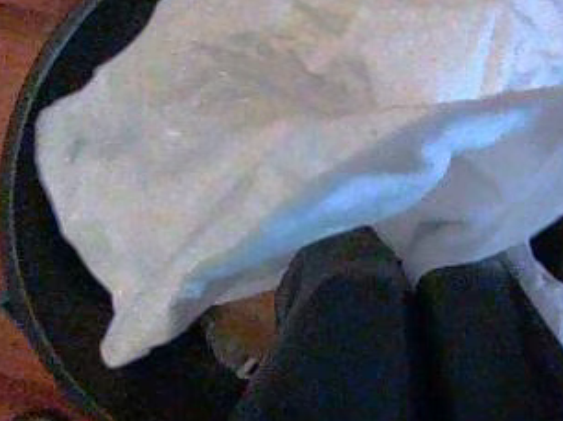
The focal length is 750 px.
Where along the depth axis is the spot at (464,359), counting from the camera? 6.3 cm
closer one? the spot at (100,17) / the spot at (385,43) The spot at (385,43)
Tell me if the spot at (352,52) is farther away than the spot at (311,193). Yes
